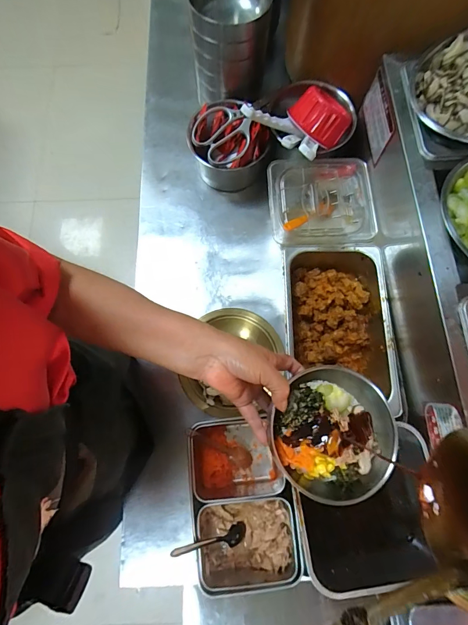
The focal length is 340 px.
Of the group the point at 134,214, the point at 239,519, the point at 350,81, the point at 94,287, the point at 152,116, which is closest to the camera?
the point at 94,287

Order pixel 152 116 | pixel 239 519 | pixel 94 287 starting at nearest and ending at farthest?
pixel 94 287, pixel 239 519, pixel 152 116

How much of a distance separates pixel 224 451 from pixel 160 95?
0.729m

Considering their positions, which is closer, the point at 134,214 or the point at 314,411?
the point at 314,411

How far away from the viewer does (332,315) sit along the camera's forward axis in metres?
0.549

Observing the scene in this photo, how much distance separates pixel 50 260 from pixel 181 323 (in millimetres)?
148

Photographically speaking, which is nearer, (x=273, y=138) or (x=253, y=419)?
(x=253, y=419)

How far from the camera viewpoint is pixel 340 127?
0.566m

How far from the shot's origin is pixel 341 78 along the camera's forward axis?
0.609m

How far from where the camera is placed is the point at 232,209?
26.59 inches

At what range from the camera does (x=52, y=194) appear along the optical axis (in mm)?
1437

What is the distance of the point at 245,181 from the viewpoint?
654mm

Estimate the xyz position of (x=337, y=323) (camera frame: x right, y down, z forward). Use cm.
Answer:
(16.6, 1.6, 55.1)

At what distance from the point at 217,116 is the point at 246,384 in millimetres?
486

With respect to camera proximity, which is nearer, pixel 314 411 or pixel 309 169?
pixel 314 411

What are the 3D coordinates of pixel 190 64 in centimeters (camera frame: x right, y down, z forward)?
(-9.6, -55.3, 72.0)

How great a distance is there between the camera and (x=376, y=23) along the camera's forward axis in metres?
0.496

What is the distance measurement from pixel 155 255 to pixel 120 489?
386 millimetres

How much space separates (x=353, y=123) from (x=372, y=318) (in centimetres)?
33.2

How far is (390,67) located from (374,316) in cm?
36.7

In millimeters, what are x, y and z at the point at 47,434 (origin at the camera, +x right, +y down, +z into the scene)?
(-160, 104, 297)

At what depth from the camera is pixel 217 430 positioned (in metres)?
0.568

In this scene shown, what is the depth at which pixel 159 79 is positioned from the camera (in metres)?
0.721
